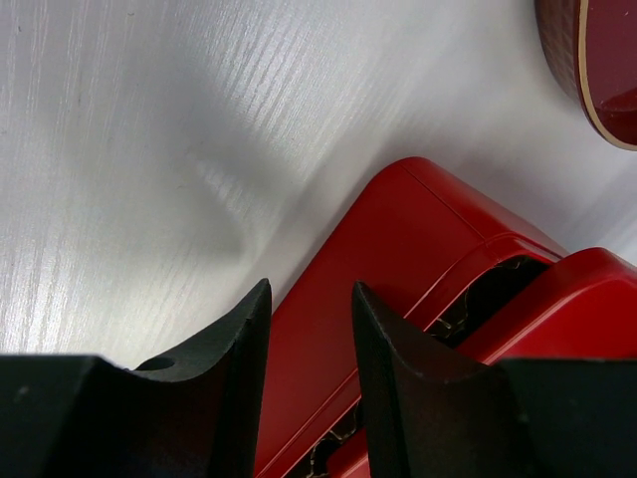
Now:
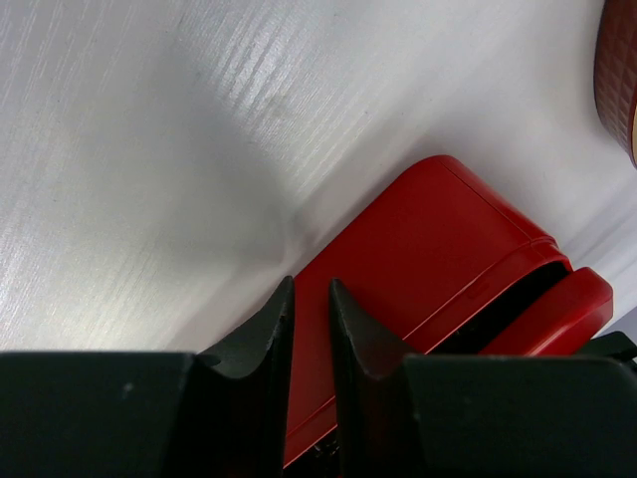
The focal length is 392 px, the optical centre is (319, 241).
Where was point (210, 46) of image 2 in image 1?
[105, 115]
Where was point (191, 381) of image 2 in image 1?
on the gripper
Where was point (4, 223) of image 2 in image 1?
out of view
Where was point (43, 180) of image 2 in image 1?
out of view
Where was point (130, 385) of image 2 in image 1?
on the gripper
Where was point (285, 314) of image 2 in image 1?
on the gripper
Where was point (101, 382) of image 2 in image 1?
on the gripper
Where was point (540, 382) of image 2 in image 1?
on the gripper
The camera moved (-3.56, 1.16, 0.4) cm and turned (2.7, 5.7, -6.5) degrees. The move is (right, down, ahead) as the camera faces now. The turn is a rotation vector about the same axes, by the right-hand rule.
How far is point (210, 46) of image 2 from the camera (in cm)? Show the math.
In image 1: (105, 115)
Lens distortion: small
With the camera's turn undone = (105, 115) rotated by (-2.7, -5.7, 6.5) degrees = (71, 102)
Parallax in x = 71 - 210 = -139 px
Pixels from centre = 71 - 319 = -248 px
Depth = (focal length · move right - pixels from centre · move ahead) / parallax = (392 · (-3.56) - (-248) · 0.4) / (-139) = (-1395.52 - (-99.2)) / (-139) = -1296.32 / (-139) = 9.3 cm
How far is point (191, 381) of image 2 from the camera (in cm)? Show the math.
In image 1: it moves with the camera, so can't triangulate
Estimated depth ≈ 3.4 cm
